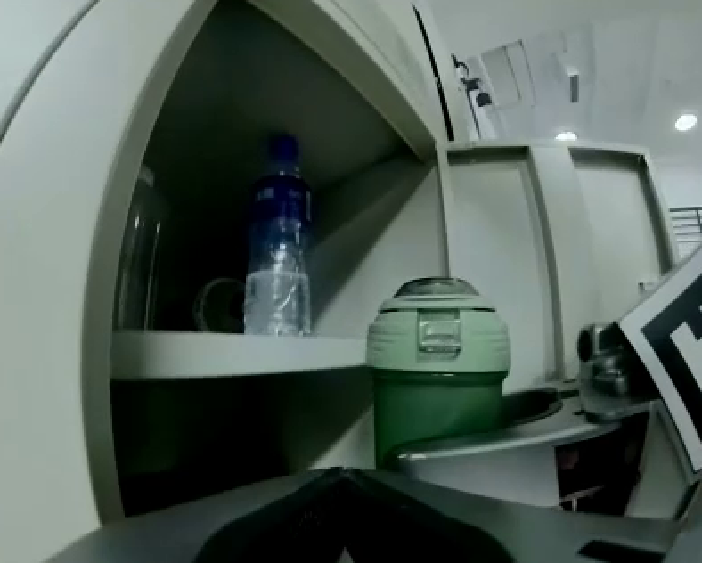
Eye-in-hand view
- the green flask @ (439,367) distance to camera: 11.7 cm.
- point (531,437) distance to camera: 8.0 cm.
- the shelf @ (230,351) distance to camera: 12.5 cm.
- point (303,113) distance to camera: 26.9 cm.
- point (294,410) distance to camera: 35.7 cm.
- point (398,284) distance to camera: 29.9 cm.
